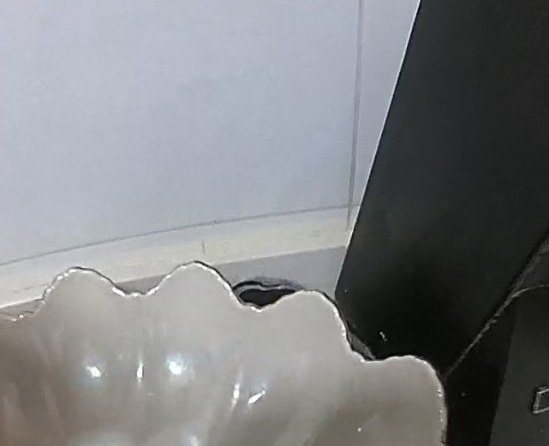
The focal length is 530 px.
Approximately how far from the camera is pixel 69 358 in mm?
238

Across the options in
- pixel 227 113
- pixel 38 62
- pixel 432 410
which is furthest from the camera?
pixel 227 113

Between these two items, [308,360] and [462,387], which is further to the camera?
[308,360]

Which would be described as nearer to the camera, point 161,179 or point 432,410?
point 432,410

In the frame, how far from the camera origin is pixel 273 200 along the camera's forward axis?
0.321 meters

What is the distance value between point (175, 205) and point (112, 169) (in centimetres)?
4.3

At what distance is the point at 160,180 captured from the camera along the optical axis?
29.4 cm

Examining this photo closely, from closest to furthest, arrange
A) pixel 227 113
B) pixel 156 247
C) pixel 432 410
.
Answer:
pixel 432 410, pixel 227 113, pixel 156 247

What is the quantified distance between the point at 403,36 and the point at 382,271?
0.475ft

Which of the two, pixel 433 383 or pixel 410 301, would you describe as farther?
pixel 410 301

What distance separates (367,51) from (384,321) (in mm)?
154

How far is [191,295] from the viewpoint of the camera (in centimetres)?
24.9

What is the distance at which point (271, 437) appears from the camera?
217 millimetres

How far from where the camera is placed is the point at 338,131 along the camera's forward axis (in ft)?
1.024

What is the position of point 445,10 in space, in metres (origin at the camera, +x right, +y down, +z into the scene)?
(0.060, -0.080, 0.174)

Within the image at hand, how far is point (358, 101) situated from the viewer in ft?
1.003

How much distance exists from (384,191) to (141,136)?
13.1cm

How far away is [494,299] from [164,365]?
154mm

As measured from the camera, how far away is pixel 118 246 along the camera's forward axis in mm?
304

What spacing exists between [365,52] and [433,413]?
0.667 feet

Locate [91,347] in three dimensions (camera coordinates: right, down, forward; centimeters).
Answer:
(-8.9, 5.8, 24.1)

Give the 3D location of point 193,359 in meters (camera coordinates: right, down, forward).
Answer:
(-0.038, 0.064, 0.240)

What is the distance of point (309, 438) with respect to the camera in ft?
0.687
